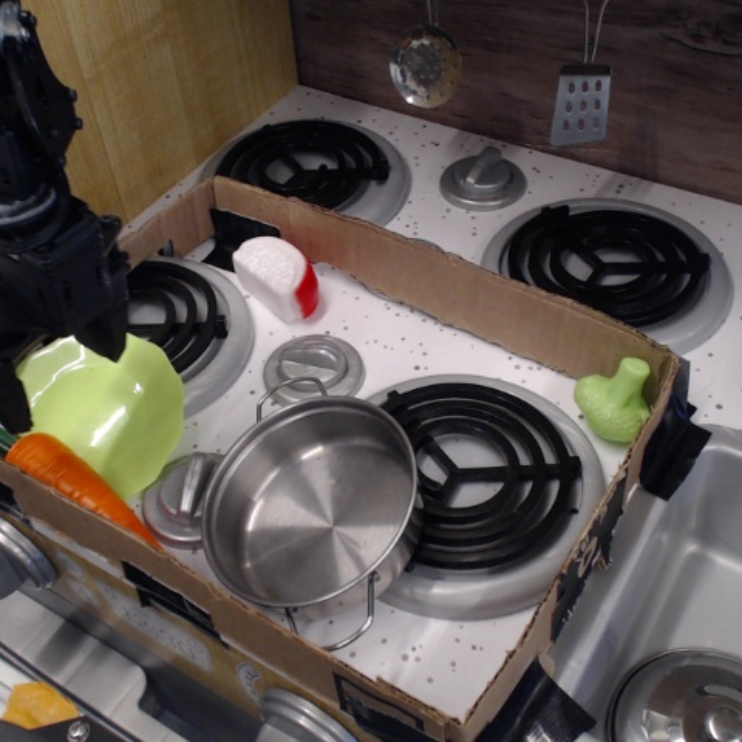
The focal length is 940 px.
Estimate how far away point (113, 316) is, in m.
0.423
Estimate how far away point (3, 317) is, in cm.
37.0
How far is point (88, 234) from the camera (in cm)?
35.2
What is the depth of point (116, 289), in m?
0.416
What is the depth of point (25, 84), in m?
0.311
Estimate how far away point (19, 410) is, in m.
0.398
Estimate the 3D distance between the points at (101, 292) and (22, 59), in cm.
9.8
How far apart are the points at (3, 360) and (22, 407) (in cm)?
2.8
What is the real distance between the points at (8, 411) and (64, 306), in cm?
6.3
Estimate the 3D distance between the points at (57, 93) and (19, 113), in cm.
1.9
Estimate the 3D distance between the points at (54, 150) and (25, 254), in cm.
3.9
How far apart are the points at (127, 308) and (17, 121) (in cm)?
11.9
